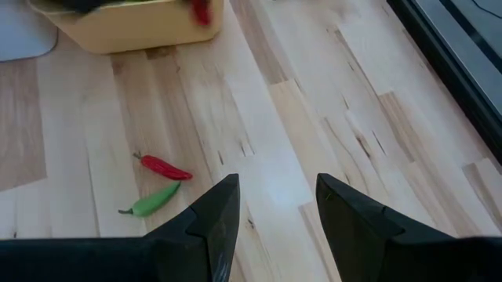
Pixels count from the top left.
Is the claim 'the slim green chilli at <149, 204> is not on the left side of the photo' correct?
no
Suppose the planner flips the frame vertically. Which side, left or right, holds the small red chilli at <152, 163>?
left
